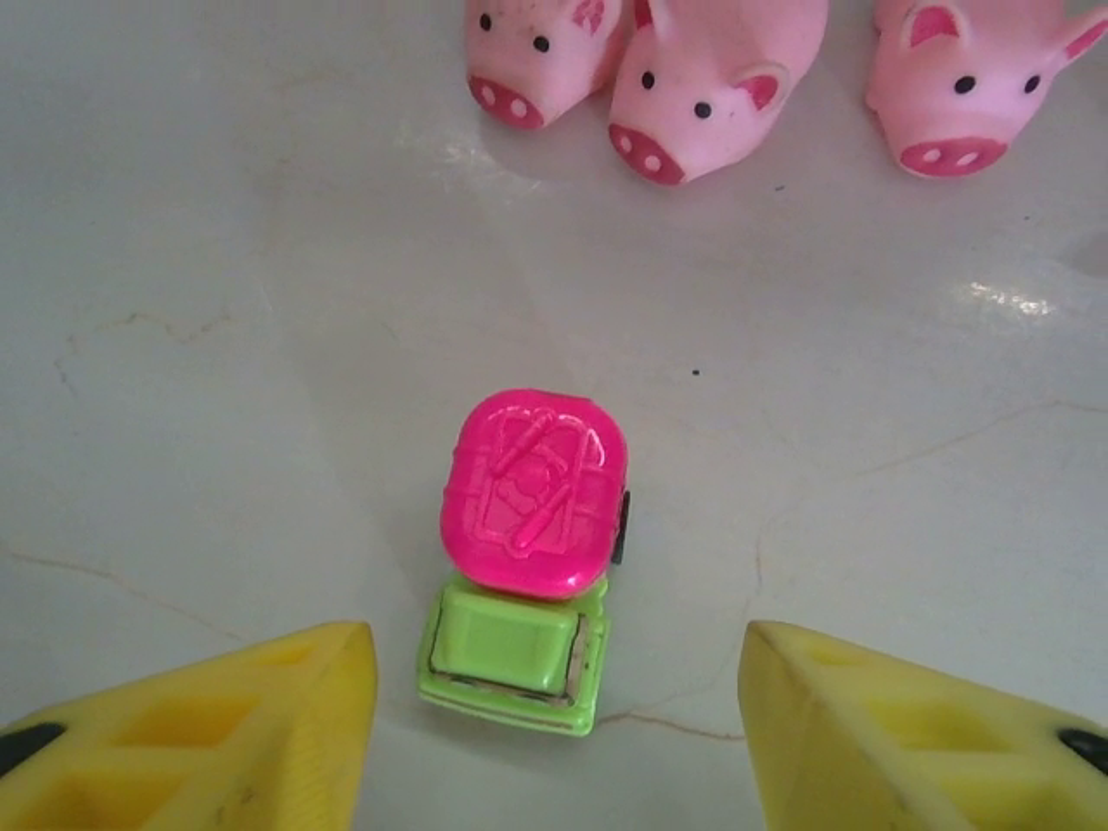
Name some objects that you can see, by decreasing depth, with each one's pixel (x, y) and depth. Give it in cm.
- pink toy pig: [530, 61]; 12.4 cm
- pink toy pig: [953, 85]; 11.6 cm
- pink toy pig: [700, 83]; 11.5 cm
- pink plastic container: [534, 504]; 9.2 cm
- green toy truck: [535, 511]; 9.2 cm

